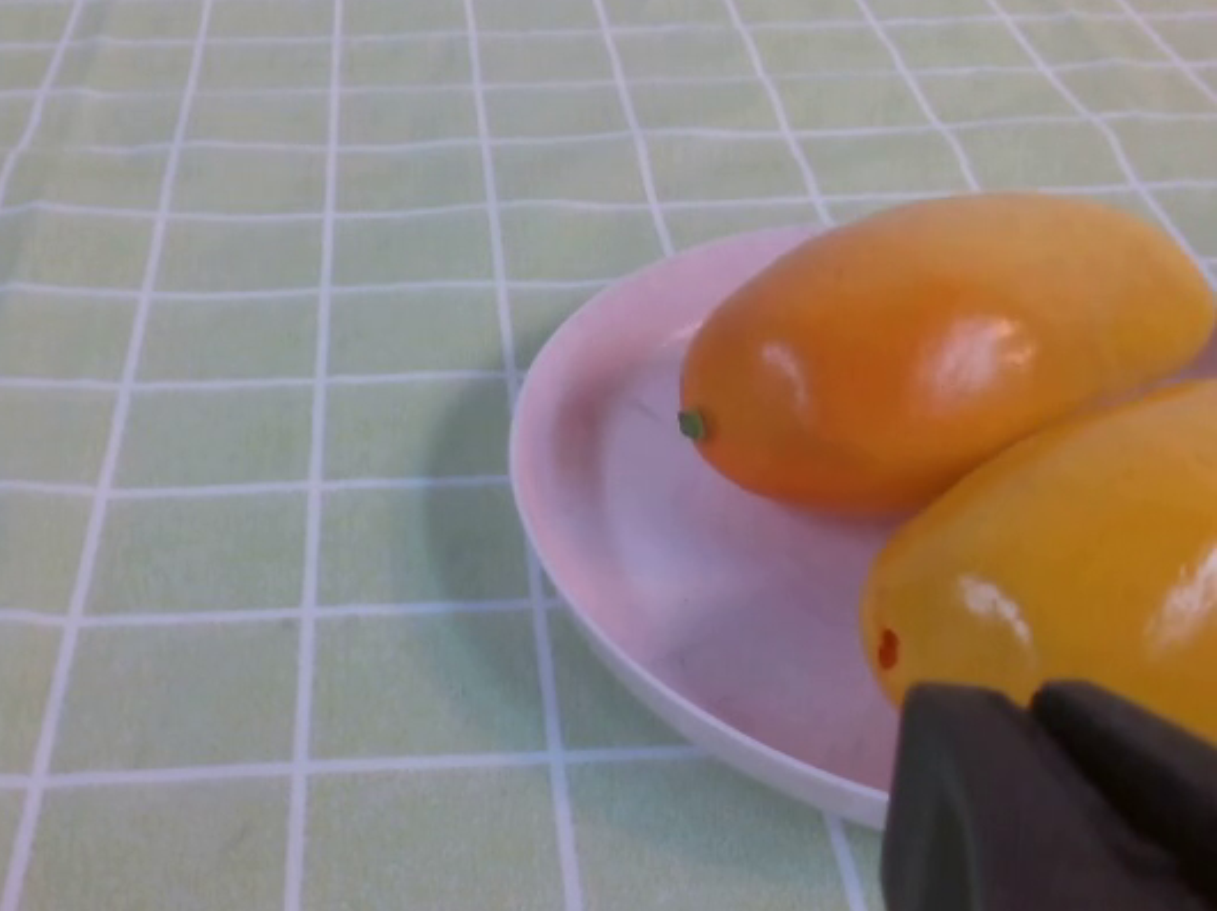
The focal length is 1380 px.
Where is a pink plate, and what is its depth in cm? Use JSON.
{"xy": [632, 547], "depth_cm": 29.2}
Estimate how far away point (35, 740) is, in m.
0.26
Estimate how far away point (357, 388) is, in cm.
33.9
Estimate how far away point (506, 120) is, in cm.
43.8
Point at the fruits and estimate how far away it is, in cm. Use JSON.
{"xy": [942, 347], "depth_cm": 26.5}
